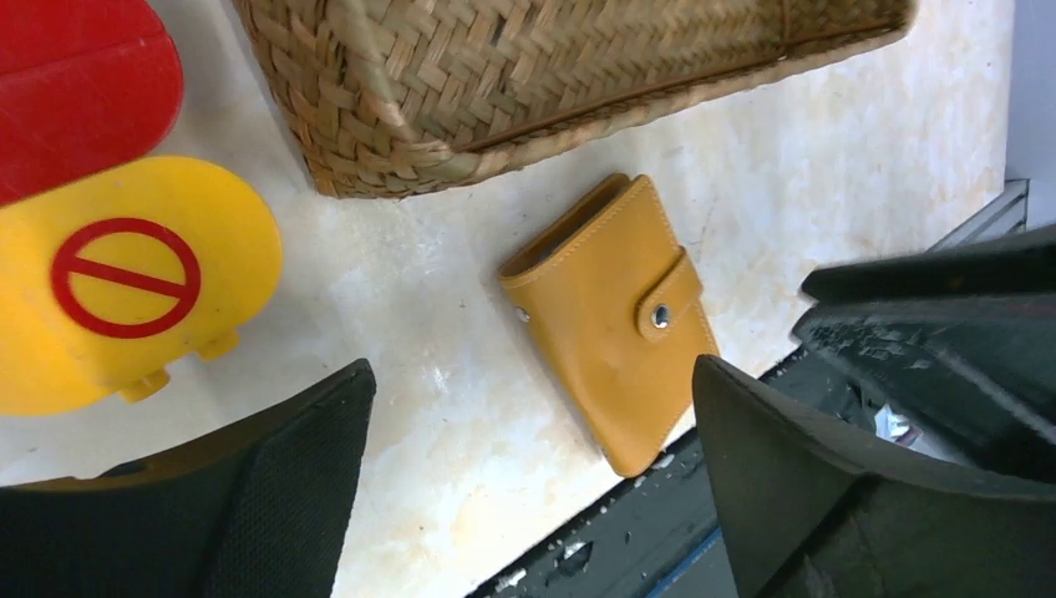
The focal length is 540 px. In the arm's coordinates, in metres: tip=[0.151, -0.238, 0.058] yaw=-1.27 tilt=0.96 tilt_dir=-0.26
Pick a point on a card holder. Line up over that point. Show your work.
Card holder: pixel (599, 283)
Where the gripper would land: (455, 344)
Offset right in the picture ≈ 0.050 m
Offset up in the picture ≈ 0.020 m
Picture right, in the arm's axes = (cos(yaw), sin(yaw)) = (cos(-1.27), sin(-1.27)) = (0.296, -0.955)
Picture up, in the arm's axes = (-sin(yaw), cos(yaw)) = (0.955, 0.296)
Move = offset right × picture right + offset up × picture up = 0.050 × (0.296, -0.955) + 0.020 × (0.955, 0.296) = (0.034, -0.042) m
Target = tip + move = (0.151, -0.238) + (0.034, -0.042) = (0.185, -0.280) m
Length of the move = √(0.034² + (-0.042)²) = 0.054 m
Already lined up (within 0.02 m)? 0.054 ≥ 0.02, so no
